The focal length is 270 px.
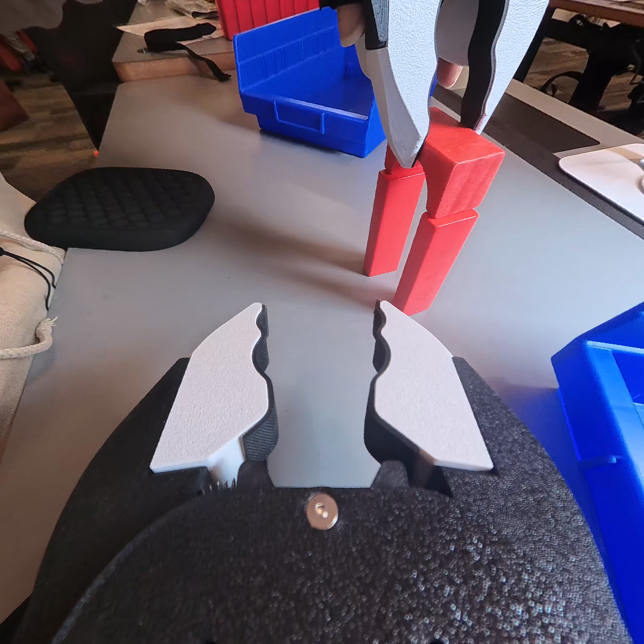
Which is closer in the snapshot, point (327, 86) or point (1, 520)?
point (1, 520)

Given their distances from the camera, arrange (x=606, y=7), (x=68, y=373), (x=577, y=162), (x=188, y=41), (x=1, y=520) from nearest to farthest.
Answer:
1. (x=1, y=520)
2. (x=68, y=373)
3. (x=577, y=162)
4. (x=188, y=41)
5. (x=606, y=7)

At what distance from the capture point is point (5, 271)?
0.196 m

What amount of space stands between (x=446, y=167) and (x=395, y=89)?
4.1 centimetres

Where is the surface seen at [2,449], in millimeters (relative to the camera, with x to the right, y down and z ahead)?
(-206, 83, 175)

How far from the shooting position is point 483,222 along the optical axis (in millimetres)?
292

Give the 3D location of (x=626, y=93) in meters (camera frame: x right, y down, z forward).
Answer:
(2.442, -1.829, 2.165)

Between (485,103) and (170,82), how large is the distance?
2.258ft

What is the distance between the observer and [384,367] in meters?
0.092

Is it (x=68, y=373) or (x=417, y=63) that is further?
(x=68, y=373)

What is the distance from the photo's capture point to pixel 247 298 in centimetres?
23.8

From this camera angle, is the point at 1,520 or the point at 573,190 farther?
the point at 573,190

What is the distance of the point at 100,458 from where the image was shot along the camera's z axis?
0.062 metres

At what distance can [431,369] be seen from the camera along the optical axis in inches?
3.43

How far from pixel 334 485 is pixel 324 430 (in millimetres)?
32

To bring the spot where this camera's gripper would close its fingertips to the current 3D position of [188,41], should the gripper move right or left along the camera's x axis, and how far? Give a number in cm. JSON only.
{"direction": "left", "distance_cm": 31.0}

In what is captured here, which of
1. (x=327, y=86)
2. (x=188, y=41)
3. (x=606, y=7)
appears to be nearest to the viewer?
(x=327, y=86)

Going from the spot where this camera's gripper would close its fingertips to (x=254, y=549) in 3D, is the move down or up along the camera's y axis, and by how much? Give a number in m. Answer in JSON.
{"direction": "down", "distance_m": 0.046}

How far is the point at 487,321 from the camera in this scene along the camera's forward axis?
0.727ft

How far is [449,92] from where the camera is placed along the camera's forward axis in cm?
50.2

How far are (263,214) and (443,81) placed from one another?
202mm

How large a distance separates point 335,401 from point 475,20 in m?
0.217

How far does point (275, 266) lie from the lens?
25.9 centimetres

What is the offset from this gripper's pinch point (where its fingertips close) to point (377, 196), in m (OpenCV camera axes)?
(0.040, -0.082, 0.050)

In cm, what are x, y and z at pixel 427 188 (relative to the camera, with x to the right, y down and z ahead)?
(5.8, -7.3, 14.7)

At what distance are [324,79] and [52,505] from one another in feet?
2.208

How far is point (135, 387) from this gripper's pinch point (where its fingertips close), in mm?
153
